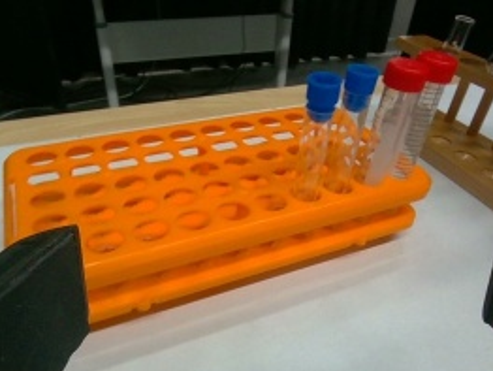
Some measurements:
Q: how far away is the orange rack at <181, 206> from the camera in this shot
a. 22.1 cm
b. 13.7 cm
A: a
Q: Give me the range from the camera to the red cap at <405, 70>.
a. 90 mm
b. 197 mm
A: b
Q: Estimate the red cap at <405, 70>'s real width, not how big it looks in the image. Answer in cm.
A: 1.9 cm
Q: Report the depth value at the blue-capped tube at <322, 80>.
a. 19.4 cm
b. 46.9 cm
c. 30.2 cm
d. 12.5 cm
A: a
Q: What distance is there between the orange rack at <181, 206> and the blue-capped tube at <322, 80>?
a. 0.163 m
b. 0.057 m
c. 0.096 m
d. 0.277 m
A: c
